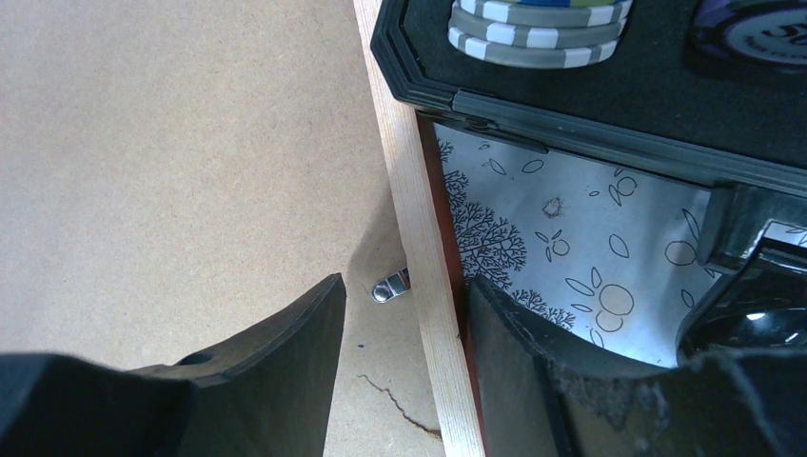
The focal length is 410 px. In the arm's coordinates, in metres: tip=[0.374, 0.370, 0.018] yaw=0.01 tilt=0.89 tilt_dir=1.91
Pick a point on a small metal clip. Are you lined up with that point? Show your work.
Small metal clip: at (393, 286)
Where the gripper would land if lowered vertically: (406, 283)
Error right in the image ≈ -0.005 m
Error up in the image ≈ -0.001 m
Image right, in the arm's axes = (cos(yaw), sin(yaw)) = (cos(0.01), sin(0.01)) = (1.000, 0.010)
Image up, in the arm's axes = (-sin(yaw), cos(yaw)) = (-0.010, 1.000)
Move = error right × image right + error up × image up = -0.005 × (1.000, 0.010) + (-0.001) × (-0.010, 1.000) = (-0.005, -0.001) m
Target = tip + move = (0.374, 0.370) + (-0.005, -0.001) = (0.369, 0.369) m
Distance to move = √((-0.005)² + (-0.001)²) = 0.005 m
Lined up (within 0.02 m)? 0.005 < 0.02, so yes
